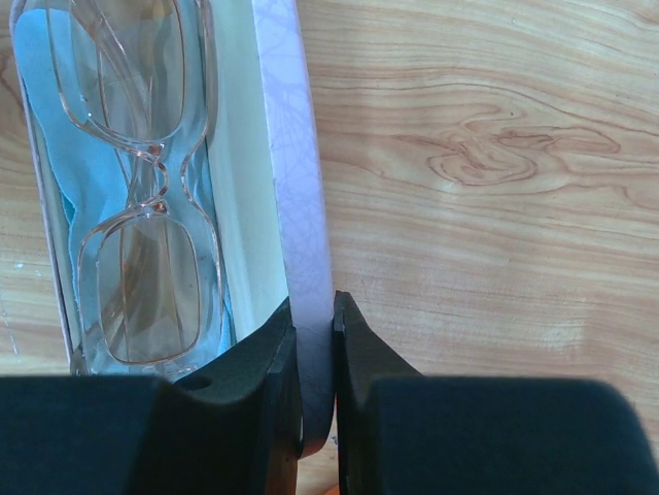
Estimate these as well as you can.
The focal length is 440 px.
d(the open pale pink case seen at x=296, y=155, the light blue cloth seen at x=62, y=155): 9.3 centimetres
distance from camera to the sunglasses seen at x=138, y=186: 15.8 centimetres
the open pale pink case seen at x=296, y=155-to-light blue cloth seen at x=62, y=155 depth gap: 4.3 centimetres
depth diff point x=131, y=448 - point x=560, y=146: -15.1 centimetres
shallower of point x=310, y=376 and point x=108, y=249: point x=310, y=376
